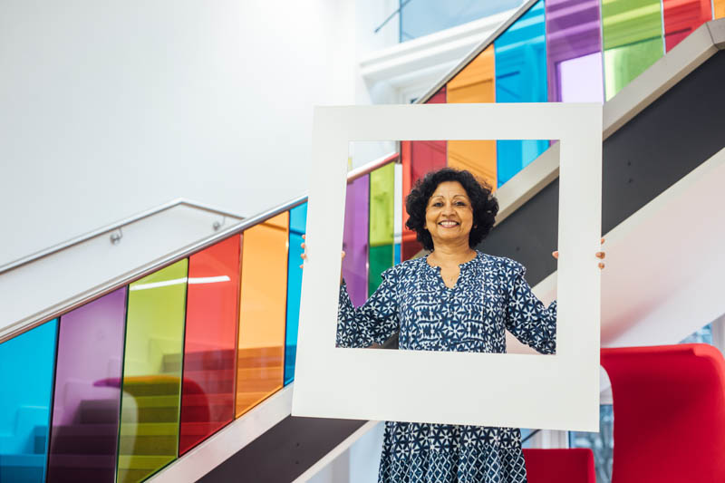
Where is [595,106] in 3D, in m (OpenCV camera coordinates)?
(0.64, -0.37, 1.75)

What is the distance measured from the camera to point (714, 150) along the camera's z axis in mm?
2209

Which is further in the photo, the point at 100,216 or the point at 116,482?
the point at 100,216

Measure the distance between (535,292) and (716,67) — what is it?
3.35 feet

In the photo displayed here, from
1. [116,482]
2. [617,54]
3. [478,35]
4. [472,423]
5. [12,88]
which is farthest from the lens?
[478,35]

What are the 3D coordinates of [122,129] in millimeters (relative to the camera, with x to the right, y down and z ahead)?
(-1653, -775, 4406)

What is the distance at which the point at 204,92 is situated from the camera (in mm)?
5055

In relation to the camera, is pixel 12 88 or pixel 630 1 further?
pixel 12 88

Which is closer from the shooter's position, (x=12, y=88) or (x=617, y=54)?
(x=617, y=54)

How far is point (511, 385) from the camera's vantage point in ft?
5.33

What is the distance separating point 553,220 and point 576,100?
52 cm

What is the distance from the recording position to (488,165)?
221cm

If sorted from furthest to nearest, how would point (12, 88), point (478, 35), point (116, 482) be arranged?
point (478, 35), point (12, 88), point (116, 482)

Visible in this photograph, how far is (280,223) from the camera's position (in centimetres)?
256

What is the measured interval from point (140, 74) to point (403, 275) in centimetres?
346

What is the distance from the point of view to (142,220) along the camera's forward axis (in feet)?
14.4

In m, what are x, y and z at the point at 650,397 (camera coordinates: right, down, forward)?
(1.11, 0.60, 2.47)

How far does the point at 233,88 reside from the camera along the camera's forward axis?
5309 mm

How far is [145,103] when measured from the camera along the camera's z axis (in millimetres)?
4590

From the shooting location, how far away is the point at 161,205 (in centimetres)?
443

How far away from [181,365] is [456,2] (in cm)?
519

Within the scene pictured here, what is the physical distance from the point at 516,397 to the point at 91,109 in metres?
3.63

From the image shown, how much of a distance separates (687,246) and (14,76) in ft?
12.6
